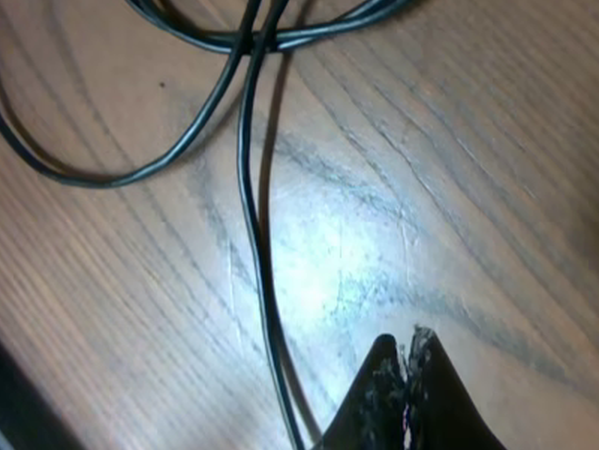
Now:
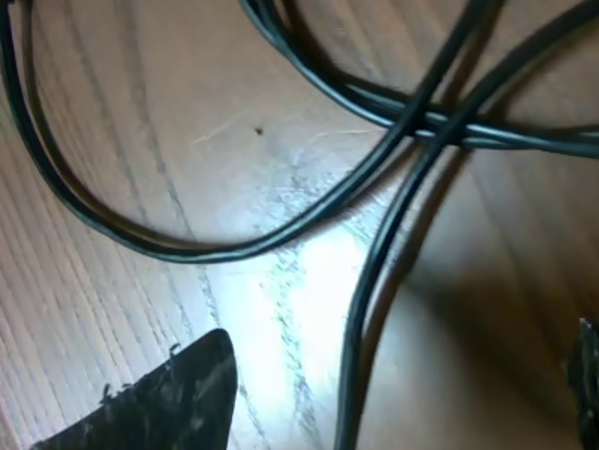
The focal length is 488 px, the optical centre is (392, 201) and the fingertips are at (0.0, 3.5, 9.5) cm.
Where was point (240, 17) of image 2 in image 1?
[131, 13]
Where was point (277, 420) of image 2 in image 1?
[220, 275]
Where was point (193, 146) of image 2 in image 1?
[123, 110]
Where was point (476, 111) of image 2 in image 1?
[280, 23]
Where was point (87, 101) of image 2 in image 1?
[46, 101]
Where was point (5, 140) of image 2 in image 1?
out of view
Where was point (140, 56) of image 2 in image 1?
[74, 60]
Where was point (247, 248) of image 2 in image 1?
[166, 157]
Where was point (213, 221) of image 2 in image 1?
[146, 154]
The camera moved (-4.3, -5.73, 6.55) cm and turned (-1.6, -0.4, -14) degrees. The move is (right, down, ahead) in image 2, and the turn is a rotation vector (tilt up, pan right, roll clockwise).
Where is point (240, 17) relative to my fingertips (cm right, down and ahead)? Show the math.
Same point in image 1: (131, 13)
Lens distortion: small
Corrected for the turn = (131, 13) rotated by (1.6, 0.4, 14) degrees = (187, -60)
Disparity in y = -60 − 17 = -77 px
Pixels from centre = -60 − 201 = -261 px
Depth = (focal length × move down − pixels from centre × move ahead) / disparity = (488 × (-5.73) − (-261) × 6.55) / (-77) = (-2796.24 − (-1709.55)) / (-77) = -1086.69 / (-77) = 14.1 cm
Right of the camera = (x − centre x) × depth / focal length = (240 − 392) × 14.1 / 488 = -4.4 cm
Down from the camera = (y − centre y) × depth / focal length = (17 − 201) × 14.1 / 488 = -5.3 cm
Offset = (right, down, depth) − fingertips = (-4.4, -5.3, 14.1) − (0.0, 3.5, 9.5) = (-4.4, -8.8, 4.6) cm
Between the fingers? no
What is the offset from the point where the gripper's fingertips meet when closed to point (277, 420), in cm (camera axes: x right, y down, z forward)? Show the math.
Same point in image 1: (220, 275)
Lens distortion: small
Corrected for the turn = (220, 275) rotated by (1.6, 0.4, 14) degrees = (213, 218)
Disparity in y = 218 − 420 = -202 px
Pixels from centre = 218 − 201 = 17 px
Depth = (focal length × move down − pixels from centre × move ahead) / disparity = (488 × (-5.73) − 17 × 6.55) / (-202) = (-2796.24 − 111.35) / (-202) = -2907.59 / (-202) = 14.4 cm
Right of the camera = (x − centre x) × depth / focal length = (277 − 392) × 14.4 / 488 = -3.4 cm
Down from the camera = (y − centre y) × depth / focal length = (420 − 201) × 14.4 / 488 = 6.5 cm
Offset = (right, down, depth) − fingertips = (-3.4, 6.5, 14.4) − (0.0, 3.5, 9.5) = (-3.4, 3.0, 4.9) cm
Between the fingers? no
